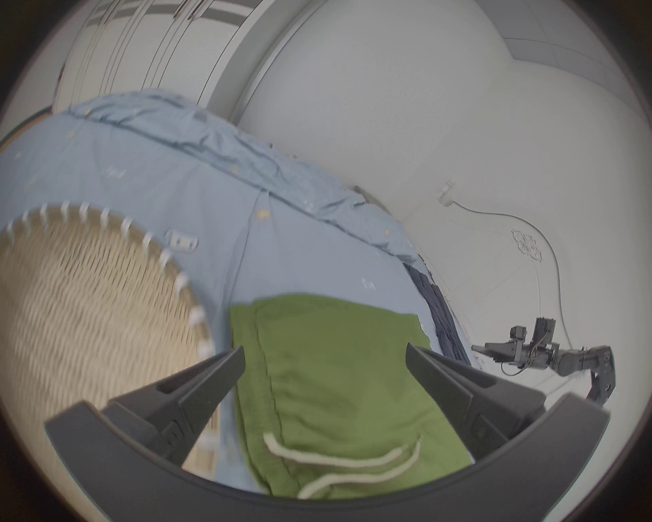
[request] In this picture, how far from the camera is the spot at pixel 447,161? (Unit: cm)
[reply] 116.8
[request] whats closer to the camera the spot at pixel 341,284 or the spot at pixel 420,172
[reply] spot at pixel 341,284
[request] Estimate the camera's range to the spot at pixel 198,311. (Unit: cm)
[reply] 10.8
